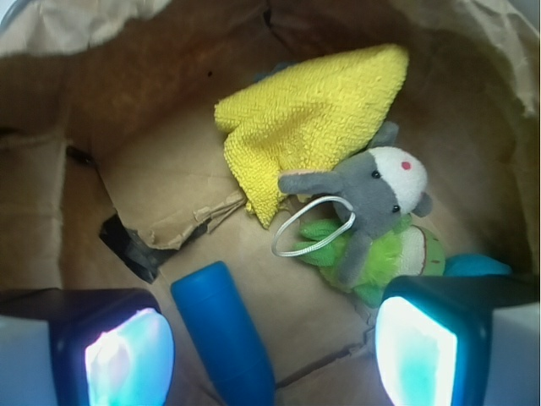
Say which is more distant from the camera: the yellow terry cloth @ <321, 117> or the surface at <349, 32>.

surface at <349, 32>

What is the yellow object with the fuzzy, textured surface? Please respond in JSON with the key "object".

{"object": "cloth"}

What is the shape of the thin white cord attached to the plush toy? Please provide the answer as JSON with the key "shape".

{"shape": "loop"}

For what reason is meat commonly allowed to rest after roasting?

Resting allows the juices to redistribute, so that the meat remains moist when it is carved.

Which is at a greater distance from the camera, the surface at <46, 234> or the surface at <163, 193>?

surface at <163, 193>

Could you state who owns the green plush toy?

Cannot be determined from the photo.

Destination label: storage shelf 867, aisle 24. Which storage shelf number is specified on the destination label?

Shelf 867.

